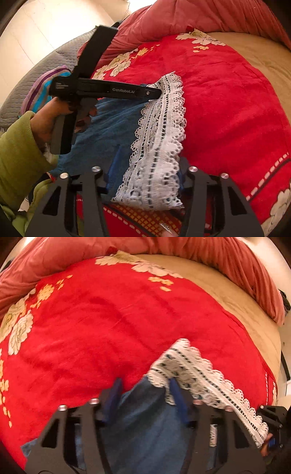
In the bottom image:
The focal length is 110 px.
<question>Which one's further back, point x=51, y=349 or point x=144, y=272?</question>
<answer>Point x=144, y=272, by depth.</answer>
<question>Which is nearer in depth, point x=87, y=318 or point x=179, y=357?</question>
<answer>I'd say point x=179, y=357.</answer>
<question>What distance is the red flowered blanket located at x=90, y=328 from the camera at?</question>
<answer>Approximately 13.8 cm.</answer>
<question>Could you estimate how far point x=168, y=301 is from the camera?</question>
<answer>Somewhere near 15.6 cm.</answer>
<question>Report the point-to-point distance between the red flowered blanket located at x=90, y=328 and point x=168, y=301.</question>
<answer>roughly 11.9 cm</answer>
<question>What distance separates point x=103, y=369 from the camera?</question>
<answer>Its depth is about 11.7 cm.</answer>
